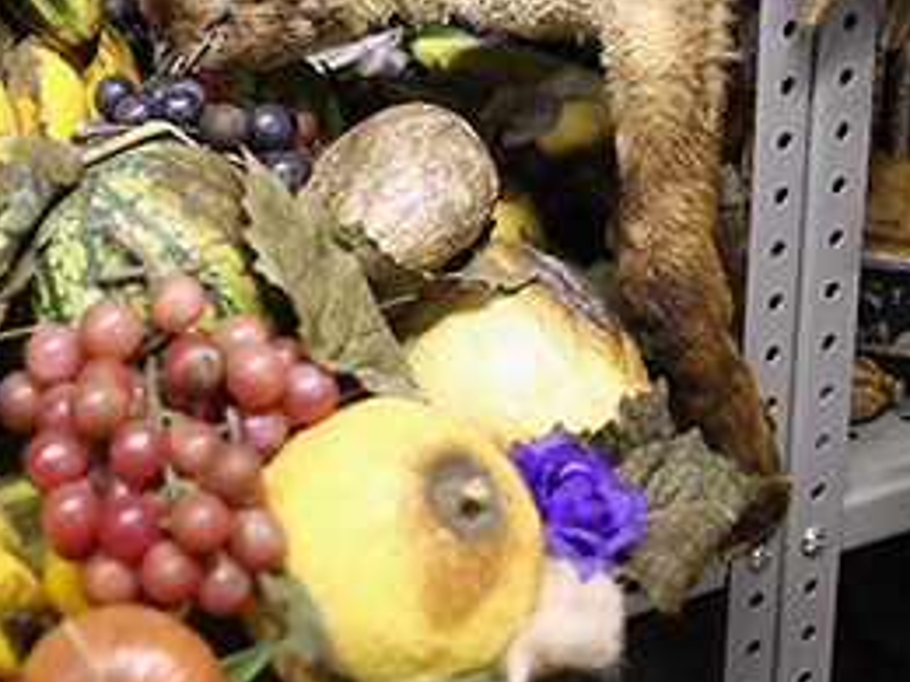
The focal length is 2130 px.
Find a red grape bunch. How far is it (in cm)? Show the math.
Location: (162, 442)
Edges: (152, 281), (176, 606)
Apparent size = √((176 - 152)² + (606 - 281)²) = 326 px
True size ≈ 13.4 cm
Depth = focal length · true size / apparent size = 2130 · 13.4 / 326 = 87.6 cm
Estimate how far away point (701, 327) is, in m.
1.03
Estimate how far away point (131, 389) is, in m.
0.90
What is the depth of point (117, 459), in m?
0.86
